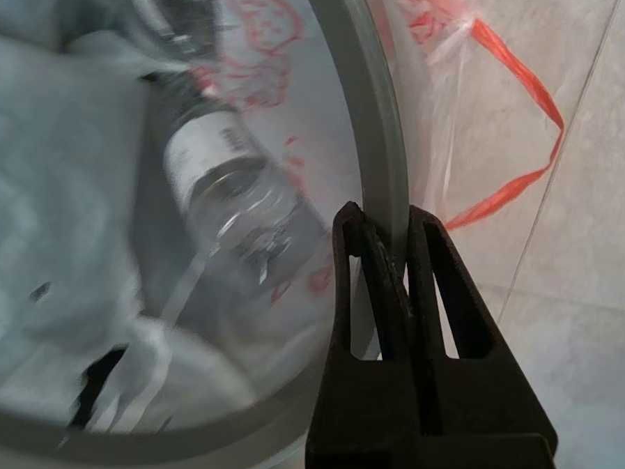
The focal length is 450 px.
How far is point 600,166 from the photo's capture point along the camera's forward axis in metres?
0.391

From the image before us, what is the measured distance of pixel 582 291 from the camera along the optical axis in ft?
1.454

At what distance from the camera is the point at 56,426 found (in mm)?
195

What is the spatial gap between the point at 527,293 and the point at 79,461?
417 mm

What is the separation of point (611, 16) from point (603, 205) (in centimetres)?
16.9

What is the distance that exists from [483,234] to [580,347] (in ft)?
0.615

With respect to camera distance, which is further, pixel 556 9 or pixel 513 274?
pixel 513 274

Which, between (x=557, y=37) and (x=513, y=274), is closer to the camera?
(x=557, y=37)

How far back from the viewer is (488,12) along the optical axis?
35.8 centimetres

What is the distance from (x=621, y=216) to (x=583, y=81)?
0.463ft

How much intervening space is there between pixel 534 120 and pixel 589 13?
94 millimetres

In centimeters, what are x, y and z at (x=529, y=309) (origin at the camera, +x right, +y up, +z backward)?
(23.5, -8.2, -45.8)

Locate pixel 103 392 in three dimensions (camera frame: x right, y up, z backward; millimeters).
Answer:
(-91, -70, -205)

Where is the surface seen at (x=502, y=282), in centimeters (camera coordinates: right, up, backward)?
(20.0, -5.1, -44.9)

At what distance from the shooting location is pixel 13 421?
192 mm

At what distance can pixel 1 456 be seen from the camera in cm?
18.1

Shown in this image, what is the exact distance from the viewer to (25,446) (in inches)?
7.28

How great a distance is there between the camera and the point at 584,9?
343mm

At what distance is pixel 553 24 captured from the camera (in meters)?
0.350

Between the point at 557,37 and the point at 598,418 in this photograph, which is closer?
the point at 557,37
